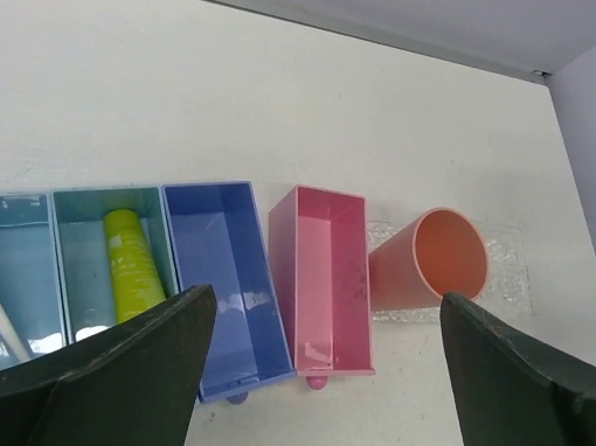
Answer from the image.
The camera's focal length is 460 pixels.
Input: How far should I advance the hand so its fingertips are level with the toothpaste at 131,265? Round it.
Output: about 12 cm
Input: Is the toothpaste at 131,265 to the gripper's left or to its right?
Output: left
